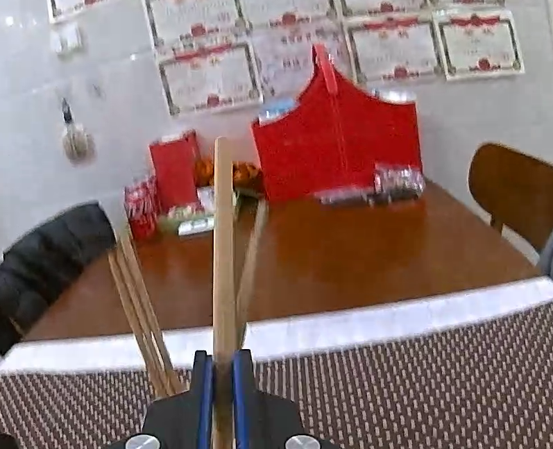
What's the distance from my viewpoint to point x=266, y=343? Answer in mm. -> 506 millimetres
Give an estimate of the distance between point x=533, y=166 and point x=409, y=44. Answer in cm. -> 51.2 centimetres
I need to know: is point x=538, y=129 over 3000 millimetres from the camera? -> no
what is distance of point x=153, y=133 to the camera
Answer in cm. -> 120.7 centimetres
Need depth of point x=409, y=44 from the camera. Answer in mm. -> 1112 millimetres
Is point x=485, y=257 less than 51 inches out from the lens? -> yes
